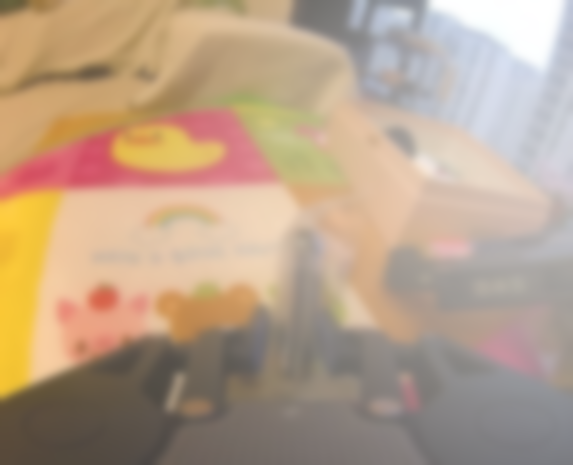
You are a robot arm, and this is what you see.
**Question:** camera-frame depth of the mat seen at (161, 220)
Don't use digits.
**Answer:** Twenty-one centimetres

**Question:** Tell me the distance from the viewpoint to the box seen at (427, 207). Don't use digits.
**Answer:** Twenty-one centimetres

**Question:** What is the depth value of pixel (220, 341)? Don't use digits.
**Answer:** Nine centimetres

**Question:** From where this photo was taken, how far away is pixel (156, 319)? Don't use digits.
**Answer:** Fifteen centimetres

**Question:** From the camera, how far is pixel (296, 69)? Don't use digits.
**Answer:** Forty-five centimetres

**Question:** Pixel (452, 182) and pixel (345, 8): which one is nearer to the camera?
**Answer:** Pixel (452, 182)

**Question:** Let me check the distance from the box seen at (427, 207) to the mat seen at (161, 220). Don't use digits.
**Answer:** Nineteen centimetres

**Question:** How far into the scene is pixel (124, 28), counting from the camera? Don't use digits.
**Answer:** Seventy-two centimetres

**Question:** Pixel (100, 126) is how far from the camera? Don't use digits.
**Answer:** Thirty-three centimetres

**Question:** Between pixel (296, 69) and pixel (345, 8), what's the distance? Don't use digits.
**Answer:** Sixty-nine centimetres

